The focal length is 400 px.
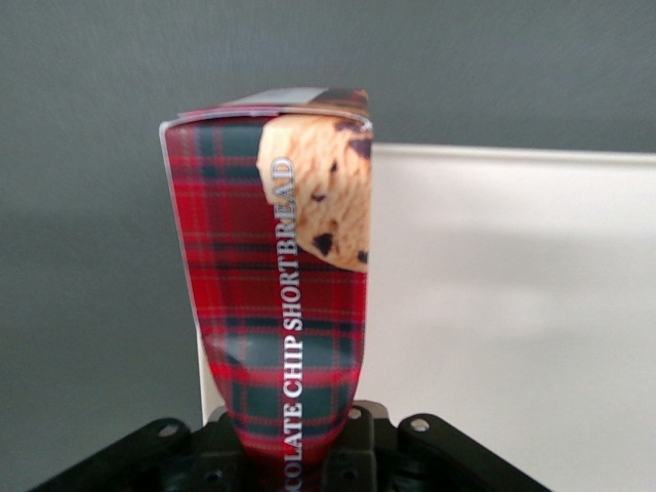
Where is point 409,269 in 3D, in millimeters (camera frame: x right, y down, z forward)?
(47, 11, 241)

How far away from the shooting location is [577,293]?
243 mm

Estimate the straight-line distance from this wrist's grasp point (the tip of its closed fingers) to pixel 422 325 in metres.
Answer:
0.112

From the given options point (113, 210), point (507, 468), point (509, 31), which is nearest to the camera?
point (507, 468)

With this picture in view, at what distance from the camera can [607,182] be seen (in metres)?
0.226

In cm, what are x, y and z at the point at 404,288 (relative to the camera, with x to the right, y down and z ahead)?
(4.5, 2.3, 24.4)

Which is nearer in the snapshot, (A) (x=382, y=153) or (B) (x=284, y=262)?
(B) (x=284, y=262)

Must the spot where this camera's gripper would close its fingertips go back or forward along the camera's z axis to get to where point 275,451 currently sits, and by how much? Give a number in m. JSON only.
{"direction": "back", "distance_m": 0.074}

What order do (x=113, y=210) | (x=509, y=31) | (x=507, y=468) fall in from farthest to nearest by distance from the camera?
(x=113, y=210) → (x=509, y=31) → (x=507, y=468)

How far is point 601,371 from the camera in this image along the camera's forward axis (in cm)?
25.7

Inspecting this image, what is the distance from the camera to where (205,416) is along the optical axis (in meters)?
0.269

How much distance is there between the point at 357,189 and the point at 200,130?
0.028 m

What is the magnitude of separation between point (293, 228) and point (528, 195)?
0.656 ft

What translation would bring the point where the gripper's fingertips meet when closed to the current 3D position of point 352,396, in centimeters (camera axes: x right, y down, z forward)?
(1.7, -2.0, -7.5)

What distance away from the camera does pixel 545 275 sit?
0.241 m

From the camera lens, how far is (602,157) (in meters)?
0.222

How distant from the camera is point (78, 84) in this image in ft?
0.708

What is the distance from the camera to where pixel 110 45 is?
8.29 inches

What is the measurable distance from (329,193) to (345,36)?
0.569 feet

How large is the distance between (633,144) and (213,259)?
9.80 inches

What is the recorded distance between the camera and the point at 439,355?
25.6 cm

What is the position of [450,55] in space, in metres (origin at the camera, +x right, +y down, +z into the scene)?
(0.064, -0.104, 0.211)

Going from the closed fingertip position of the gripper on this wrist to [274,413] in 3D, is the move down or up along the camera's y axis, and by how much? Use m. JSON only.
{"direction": "up", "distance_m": 0.018}

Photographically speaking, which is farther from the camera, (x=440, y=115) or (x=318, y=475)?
(x=440, y=115)

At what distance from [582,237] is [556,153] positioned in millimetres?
54

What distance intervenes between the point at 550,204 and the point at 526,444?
0.547 ft

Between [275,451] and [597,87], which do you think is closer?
[275,451]
